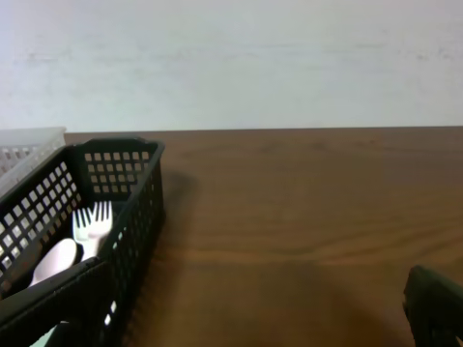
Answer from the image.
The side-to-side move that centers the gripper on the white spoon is 21 centimeters to the left.
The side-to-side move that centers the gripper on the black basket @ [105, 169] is 19 centimeters to the left.
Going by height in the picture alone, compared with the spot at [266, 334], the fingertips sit higher.
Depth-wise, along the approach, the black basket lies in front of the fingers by 29 centimeters.
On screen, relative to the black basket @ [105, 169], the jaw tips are lower.
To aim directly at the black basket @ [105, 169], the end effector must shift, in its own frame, down.
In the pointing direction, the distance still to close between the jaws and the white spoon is 18 centimeters.
